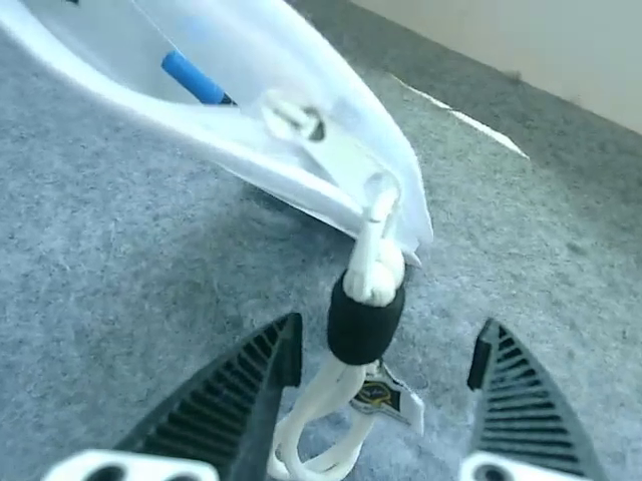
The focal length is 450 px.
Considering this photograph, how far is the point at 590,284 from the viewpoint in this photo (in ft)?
0.885

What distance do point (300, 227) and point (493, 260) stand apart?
0.392 feet

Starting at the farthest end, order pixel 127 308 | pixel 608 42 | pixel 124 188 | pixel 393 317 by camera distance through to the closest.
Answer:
pixel 608 42, pixel 124 188, pixel 127 308, pixel 393 317

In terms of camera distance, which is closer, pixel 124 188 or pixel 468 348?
pixel 468 348

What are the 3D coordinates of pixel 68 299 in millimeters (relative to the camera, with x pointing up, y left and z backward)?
(-30, 136, -234)

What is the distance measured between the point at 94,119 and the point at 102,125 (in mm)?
10

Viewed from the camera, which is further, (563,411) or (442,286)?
(442,286)

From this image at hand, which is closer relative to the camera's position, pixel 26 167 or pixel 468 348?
pixel 468 348

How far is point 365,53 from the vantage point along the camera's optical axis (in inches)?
17.55

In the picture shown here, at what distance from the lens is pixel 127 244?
0.262 metres

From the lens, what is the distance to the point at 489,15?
0.440 metres

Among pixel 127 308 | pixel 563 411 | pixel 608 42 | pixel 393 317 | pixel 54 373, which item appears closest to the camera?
pixel 563 411

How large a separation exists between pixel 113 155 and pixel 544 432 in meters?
0.310

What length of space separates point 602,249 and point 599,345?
7.6 centimetres

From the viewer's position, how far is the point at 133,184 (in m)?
0.294

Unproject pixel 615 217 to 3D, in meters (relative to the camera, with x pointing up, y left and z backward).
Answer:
(0.016, -0.194, -0.311)

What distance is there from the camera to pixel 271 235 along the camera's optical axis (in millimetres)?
275

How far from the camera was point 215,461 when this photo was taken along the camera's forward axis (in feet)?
0.255

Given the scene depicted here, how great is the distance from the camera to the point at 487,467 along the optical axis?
0.076 metres

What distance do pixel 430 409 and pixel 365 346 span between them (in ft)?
0.357

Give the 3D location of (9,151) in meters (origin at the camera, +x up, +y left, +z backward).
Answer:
(0.060, 0.219, -0.306)

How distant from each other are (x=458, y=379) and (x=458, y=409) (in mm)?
15

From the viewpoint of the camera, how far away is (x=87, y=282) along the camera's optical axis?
0.243 meters
